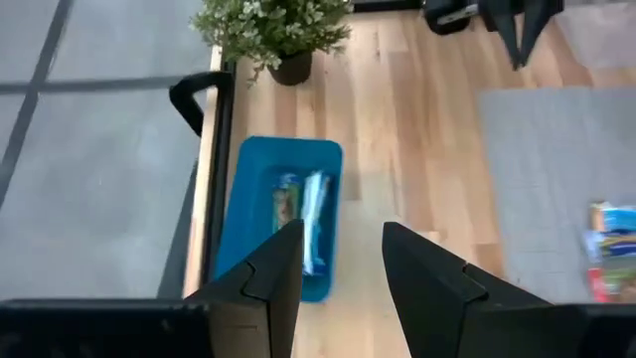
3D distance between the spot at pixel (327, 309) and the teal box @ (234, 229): 15 centimetres
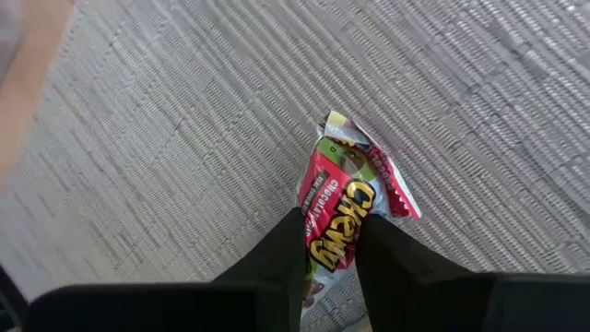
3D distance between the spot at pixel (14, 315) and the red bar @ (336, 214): 31 centimetres
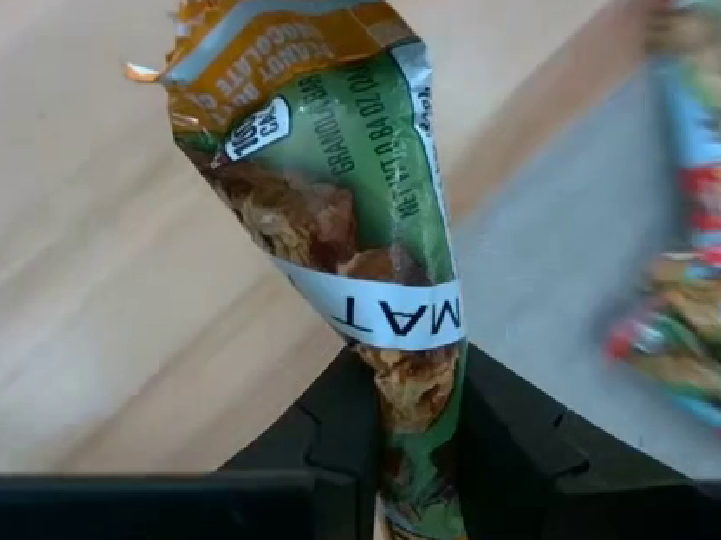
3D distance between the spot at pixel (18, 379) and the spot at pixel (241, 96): 18 centimetres
